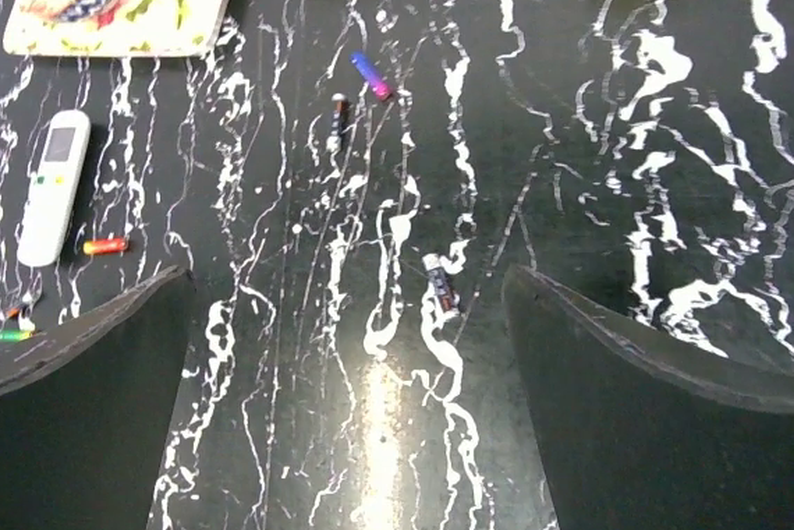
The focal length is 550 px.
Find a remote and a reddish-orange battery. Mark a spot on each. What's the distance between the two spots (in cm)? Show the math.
Remote: at (56, 180), depth ≈ 49.1 cm
Reddish-orange battery: at (112, 246), depth ≈ 46.4 cm
Difference across the image ≈ 8.5 cm
Depth difference = 49.1 - 46.4 = 2.7 cm
Distance = sqrt(difference across the image^2 + depth difference^2) = sqrt(8.5^2 + 2.7^2) = 8.9 cm
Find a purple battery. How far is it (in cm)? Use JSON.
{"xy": [358, 59], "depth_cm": 40.2}
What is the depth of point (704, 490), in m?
0.066
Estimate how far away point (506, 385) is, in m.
0.319
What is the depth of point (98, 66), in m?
0.538
